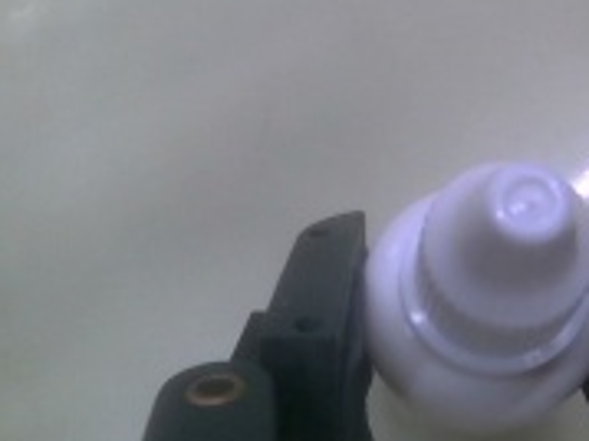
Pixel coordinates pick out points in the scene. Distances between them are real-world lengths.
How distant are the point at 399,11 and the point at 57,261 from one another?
90mm

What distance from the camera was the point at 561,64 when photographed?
14.7cm

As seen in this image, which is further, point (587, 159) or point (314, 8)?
point (314, 8)

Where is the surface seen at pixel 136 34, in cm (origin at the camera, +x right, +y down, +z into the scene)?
(-3.4, -4.2, 16.8)

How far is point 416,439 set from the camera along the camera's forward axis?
0.131m

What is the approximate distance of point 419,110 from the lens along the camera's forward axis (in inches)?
5.92

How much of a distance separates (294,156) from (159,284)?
0.124ft

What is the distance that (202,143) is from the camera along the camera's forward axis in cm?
15.7

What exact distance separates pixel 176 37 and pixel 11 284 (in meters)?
0.063

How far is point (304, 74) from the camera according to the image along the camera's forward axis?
158 mm

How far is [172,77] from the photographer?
0.163 m

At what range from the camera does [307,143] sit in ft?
0.501

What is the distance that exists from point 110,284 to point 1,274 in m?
0.023

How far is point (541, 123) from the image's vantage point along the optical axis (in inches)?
5.68

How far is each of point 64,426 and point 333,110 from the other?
8.2cm

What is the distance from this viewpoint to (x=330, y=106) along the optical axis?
154mm

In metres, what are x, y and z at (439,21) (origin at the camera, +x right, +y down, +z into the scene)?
(0.032, -0.044, 0.156)

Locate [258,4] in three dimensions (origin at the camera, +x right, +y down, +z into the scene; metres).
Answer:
(-0.008, -0.049, 0.165)
